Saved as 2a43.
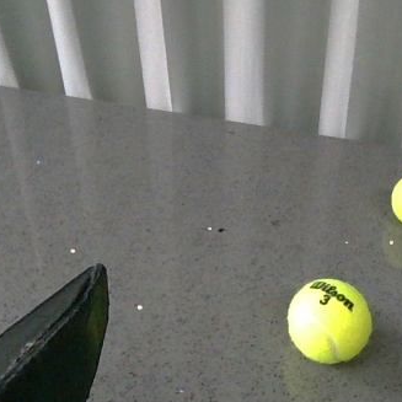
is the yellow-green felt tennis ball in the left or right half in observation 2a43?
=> right
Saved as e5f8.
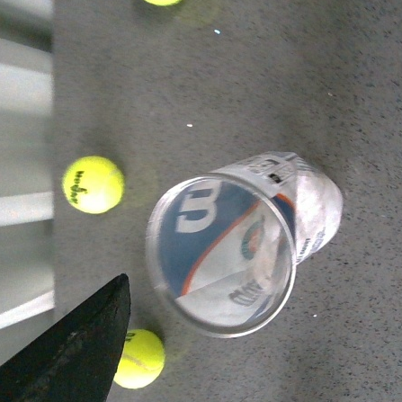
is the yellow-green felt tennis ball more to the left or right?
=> left
